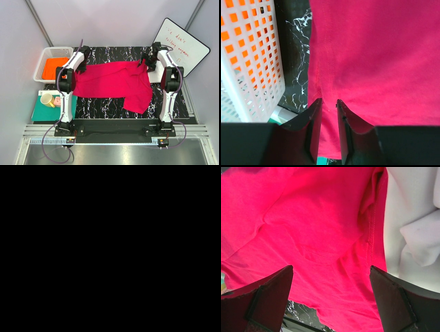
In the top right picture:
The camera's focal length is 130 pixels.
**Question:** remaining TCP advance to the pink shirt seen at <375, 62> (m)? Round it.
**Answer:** About 0.04 meters

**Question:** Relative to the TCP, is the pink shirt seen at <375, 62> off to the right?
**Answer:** Yes

